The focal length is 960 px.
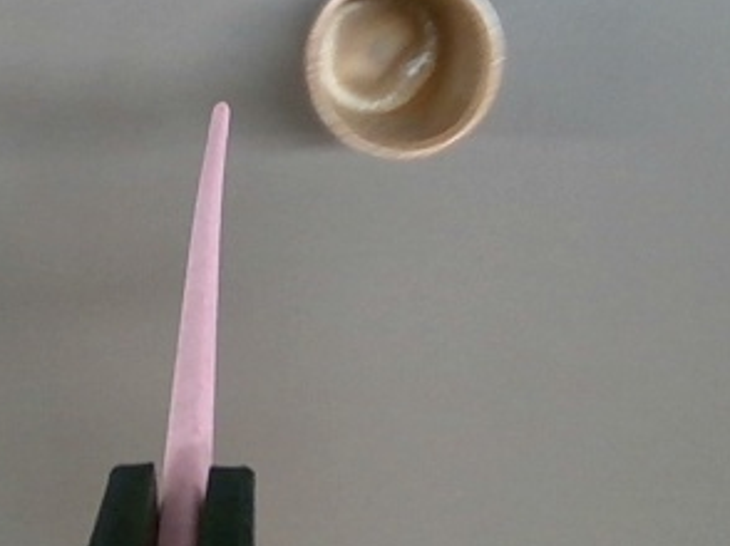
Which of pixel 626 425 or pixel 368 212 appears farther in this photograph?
pixel 626 425

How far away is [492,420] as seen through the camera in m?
0.589

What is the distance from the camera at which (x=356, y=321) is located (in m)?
0.565

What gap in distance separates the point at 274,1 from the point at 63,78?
4.91 inches

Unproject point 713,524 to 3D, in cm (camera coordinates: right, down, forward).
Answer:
(20.5, 14.8, 62.0)

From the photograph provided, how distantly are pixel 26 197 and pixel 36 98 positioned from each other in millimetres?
57

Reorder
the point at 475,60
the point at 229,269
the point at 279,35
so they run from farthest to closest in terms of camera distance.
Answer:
the point at 229,269 > the point at 279,35 > the point at 475,60

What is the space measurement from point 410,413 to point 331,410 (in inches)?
1.83

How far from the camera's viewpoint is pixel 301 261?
21.75 inches

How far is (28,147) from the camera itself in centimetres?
52.0

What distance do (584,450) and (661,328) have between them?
0.279 feet

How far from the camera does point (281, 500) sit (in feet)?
1.943

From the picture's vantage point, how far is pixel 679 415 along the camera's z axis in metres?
0.598

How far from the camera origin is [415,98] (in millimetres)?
515

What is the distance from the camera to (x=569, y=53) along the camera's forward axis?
1.748 ft

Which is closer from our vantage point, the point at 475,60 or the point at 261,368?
the point at 475,60

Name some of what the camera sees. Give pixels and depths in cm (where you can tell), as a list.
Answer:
- chopstick (197,289)
- orange-brown cup (401,60): 51.5 cm

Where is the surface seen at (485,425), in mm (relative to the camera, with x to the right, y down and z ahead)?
(69, 88, 590)
